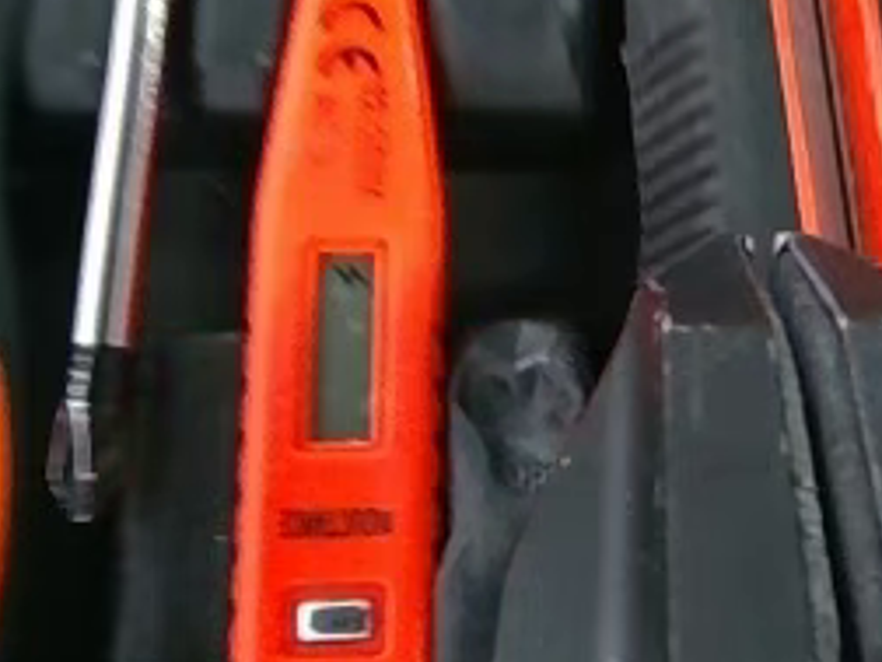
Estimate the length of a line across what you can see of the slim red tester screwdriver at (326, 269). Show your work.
True span ≈ 1.7 cm
Endpoints: (252, 268), (445, 271)
Span in pixels = sqrt((445 - 252)^2 + (271 - 268)^2) = 193 px
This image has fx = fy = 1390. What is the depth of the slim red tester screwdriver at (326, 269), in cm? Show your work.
Depth = focal length * true span / span in pixels = 1390 * 1.7 / 193 = 12.2 cm
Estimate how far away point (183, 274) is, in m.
0.129
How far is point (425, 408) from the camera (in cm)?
12.1
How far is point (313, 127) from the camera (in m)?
0.127
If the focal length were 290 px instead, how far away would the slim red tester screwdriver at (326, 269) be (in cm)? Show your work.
Depth = focal length * true span / span in pixels = 290 * 1.7 / 193 = 2.6 cm
